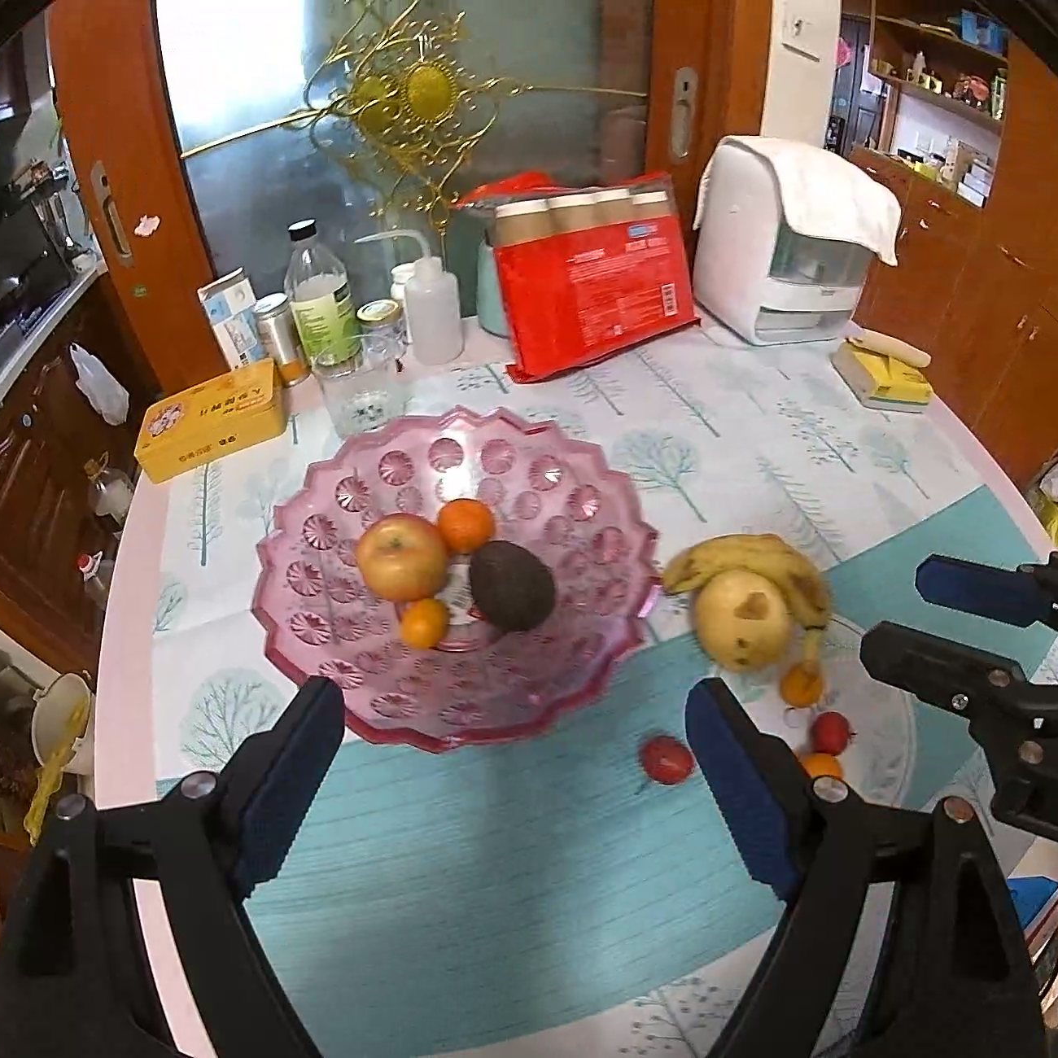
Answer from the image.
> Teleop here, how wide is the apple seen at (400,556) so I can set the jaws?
about 0.063 m
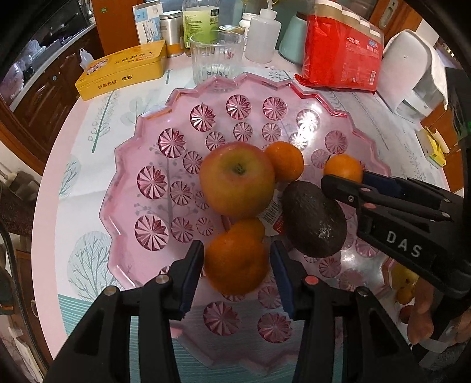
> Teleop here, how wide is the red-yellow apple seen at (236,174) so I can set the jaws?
about 0.061 m
